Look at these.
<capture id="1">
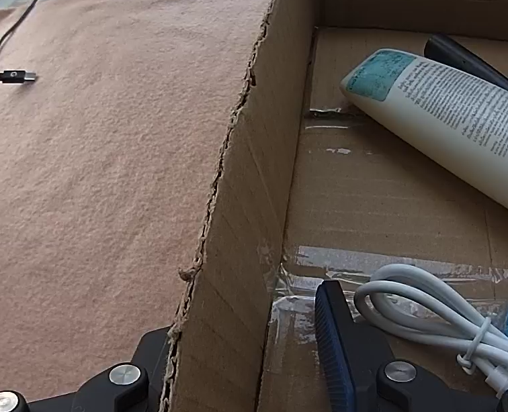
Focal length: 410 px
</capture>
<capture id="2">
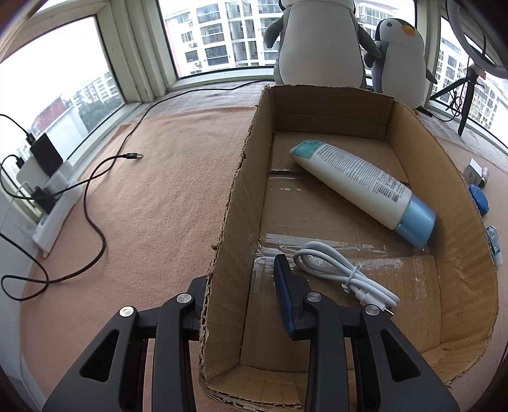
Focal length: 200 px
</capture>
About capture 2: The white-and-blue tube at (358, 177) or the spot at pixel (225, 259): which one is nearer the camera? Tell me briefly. The spot at pixel (225, 259) sits closer.
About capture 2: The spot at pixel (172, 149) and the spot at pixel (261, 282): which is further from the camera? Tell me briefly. The spot at pixel (172, 149), it's more distant.
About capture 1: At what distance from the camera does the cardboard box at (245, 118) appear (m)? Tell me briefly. That's 0.106 m.
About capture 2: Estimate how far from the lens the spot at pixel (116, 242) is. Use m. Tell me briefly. Roughly 0.162 m from the viewpoint.
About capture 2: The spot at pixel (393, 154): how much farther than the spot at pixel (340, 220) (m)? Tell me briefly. The spot at pixel (393, 154) is farther by 0.035 m.
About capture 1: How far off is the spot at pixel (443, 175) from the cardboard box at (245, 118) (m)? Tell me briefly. Estimated: 0.093 m.
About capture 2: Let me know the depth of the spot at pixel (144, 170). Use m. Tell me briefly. Close to 0.223 m.
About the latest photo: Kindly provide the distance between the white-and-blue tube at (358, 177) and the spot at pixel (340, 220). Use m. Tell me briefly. Just about 0.037 m.
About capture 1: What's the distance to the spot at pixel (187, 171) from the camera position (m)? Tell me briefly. Roughly 0.178 m.
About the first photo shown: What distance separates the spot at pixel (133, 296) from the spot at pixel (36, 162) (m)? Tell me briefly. My estimate is 0.102 m.
